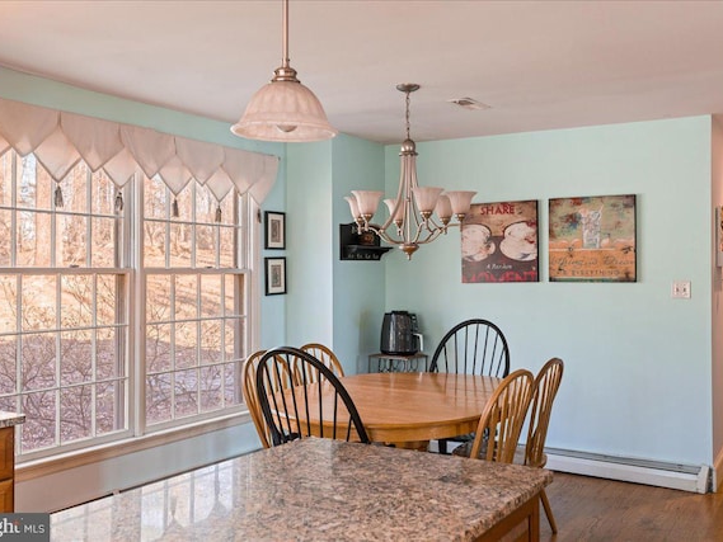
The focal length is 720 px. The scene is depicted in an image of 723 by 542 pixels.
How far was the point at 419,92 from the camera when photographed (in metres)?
3.80

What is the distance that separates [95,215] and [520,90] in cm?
234

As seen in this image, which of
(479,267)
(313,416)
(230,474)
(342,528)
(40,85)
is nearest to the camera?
(342,528)

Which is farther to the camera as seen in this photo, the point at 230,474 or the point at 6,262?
the point at 6,262

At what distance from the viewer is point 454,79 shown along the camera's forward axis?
3.55 metres

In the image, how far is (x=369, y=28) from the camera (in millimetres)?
2789

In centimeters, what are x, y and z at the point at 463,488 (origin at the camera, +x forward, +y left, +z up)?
(149, -21, -45)

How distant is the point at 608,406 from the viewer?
15.3ft

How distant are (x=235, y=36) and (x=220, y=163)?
1607 mm

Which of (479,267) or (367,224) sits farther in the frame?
(479,267)

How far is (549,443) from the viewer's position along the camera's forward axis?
192 inches

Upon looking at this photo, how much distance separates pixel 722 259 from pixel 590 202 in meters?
0.90

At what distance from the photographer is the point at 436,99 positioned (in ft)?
13.0

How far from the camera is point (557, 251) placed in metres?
4.84

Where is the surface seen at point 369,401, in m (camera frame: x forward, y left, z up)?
(3.27, -0.03, -0.59)

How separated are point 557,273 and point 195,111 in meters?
2.55

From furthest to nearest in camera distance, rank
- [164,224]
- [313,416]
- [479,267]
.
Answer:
[479,267]
[164,224]
[313,416]

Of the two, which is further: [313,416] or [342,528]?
[313,416]

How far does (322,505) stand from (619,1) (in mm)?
2027

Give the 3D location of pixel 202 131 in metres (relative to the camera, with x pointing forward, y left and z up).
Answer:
(4.44, 0.97, 0.86)

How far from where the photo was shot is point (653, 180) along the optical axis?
178 inches

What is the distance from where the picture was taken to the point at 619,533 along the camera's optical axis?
11.6ft

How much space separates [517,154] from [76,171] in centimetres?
283
